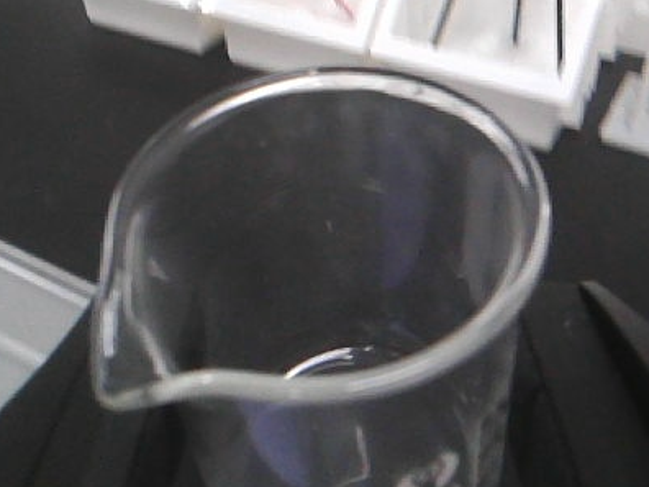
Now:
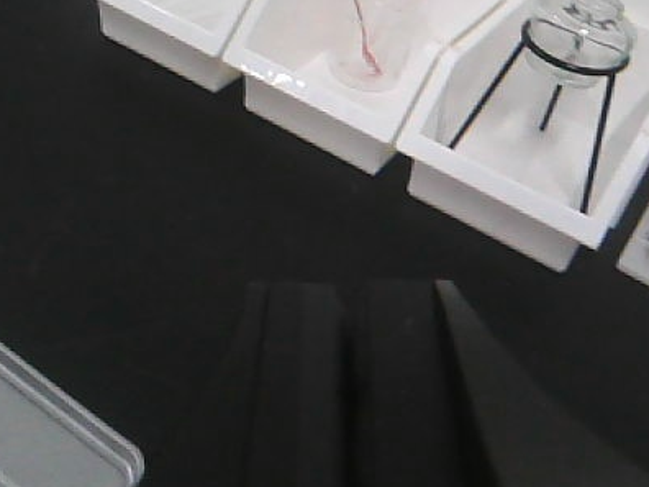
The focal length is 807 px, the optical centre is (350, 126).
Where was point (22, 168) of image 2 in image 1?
[25, 128]
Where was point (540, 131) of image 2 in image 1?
[512, 43]
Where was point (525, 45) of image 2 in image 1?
out of view
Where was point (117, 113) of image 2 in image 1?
[109, 77]
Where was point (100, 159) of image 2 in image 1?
[98, 113]
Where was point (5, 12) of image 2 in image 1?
out of view
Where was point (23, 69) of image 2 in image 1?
[17, 55]
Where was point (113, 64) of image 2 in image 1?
[101, 42]
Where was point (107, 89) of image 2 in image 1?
[97, 60]
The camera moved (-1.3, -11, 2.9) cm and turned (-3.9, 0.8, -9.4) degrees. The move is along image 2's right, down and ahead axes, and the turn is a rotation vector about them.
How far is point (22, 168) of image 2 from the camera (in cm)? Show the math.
Match in image 1: (25, 128)
Lens distortion: small
Corrected for the turn = (25, 128) rotated by (3.9, -0.8, 9.4) degrees = (19, 18)
Disparity in y = 18 - 168 = -150 px
Pixels from centre = 18 - 126 = -108 px
Depth = (focal length * move down - pixels from centre * move ahead) / disparity = (807 * (-11) - (-108) * 2.9) / (-150) = (-8877 - (-313.2)) / (-150) = -8563.8 / (-150) = 57.1 cm
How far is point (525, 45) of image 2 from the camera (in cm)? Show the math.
Match in image 1: out of view, so can't triangulate
Estimated depth ≈ 58.7 cm
